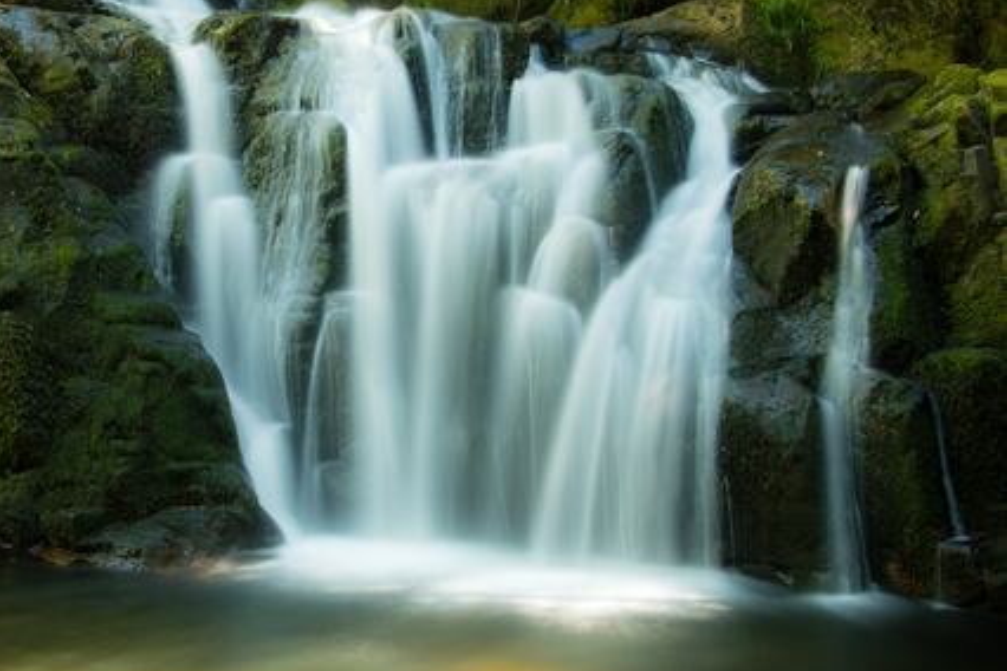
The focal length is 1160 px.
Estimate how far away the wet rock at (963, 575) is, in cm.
655.1
